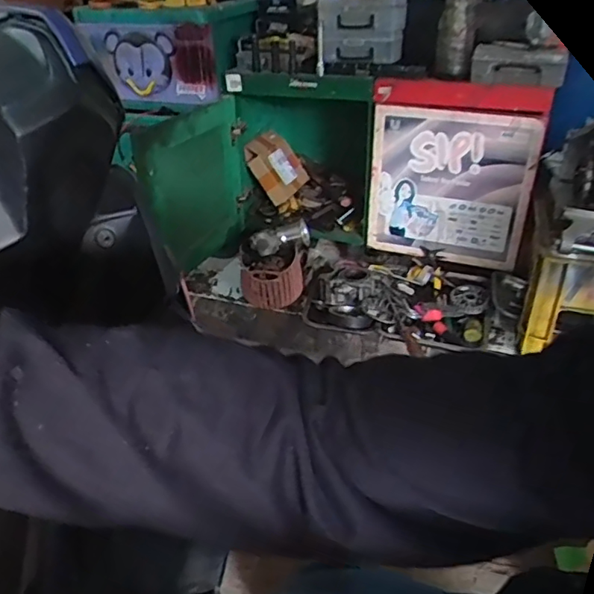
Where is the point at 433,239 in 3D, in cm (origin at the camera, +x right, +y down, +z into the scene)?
(38.3, -16.0, 156.1)

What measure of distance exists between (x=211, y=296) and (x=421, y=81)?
0.789 meters

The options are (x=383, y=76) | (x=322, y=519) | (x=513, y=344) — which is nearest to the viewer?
(x=322, y=519)

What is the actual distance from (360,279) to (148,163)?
59.2 centimetres

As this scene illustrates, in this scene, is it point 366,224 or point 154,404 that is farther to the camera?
point 366,224

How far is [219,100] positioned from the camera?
1.458m

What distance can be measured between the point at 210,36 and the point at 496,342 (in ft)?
3.358

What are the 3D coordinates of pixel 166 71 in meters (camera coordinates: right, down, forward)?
(-0.334, -0.575, 1.421)

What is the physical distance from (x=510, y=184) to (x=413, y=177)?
0.245m

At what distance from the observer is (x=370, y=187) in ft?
5.146

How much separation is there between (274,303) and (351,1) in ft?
2.597

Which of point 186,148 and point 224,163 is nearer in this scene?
point 186,148

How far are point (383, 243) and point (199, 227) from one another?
0.524m

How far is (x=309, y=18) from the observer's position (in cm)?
156.8

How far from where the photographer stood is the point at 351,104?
148.7 centimetres

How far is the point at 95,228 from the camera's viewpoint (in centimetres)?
57.2

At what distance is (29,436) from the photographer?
0.240 meters

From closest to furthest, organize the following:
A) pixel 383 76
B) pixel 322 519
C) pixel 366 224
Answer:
pixel 322 519 < pixel 383 76 < pixel 366 224

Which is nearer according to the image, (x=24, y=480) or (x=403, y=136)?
(x=24, y=480)

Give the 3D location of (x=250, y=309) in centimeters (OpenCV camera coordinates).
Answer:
(-12.5, 3.3, 149.3)

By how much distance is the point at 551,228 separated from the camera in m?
1.215

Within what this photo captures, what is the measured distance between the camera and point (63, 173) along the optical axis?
22.69 inches

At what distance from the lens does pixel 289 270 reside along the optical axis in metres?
1.391
